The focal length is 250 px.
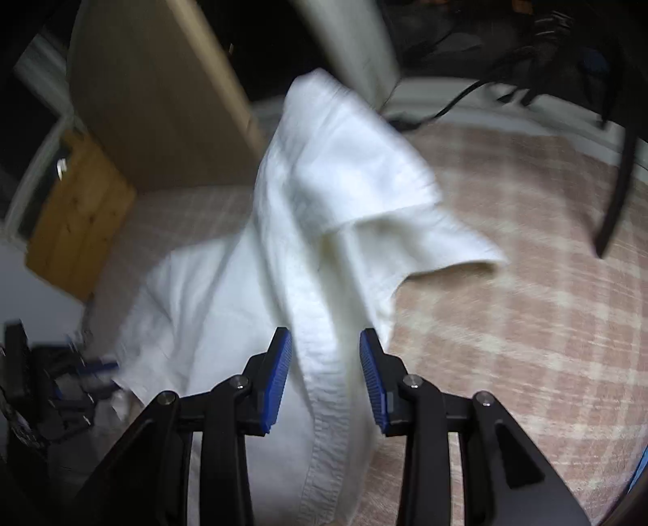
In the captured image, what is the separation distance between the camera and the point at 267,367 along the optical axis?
87 millimetres

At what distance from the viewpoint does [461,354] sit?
0.133 meters

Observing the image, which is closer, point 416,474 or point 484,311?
point 416,474

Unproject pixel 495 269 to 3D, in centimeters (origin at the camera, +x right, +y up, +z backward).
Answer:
(11.7, 0.1, -14.2)

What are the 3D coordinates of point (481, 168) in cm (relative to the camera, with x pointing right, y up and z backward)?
(13.7, 8.9, -17.2)

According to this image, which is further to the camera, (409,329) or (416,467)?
(409,329)

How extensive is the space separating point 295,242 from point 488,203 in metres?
0.151

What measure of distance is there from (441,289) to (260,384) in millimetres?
129

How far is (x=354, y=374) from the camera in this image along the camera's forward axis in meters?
0.122

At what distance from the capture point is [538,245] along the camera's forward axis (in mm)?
131

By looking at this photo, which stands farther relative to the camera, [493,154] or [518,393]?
[493,154]

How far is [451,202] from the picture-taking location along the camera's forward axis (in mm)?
174

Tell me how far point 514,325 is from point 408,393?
0.109m

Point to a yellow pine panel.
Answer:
[76, 211]

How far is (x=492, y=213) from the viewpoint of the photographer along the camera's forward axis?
0.155 metres

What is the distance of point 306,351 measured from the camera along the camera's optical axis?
127mm

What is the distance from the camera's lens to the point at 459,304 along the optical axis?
0.145m
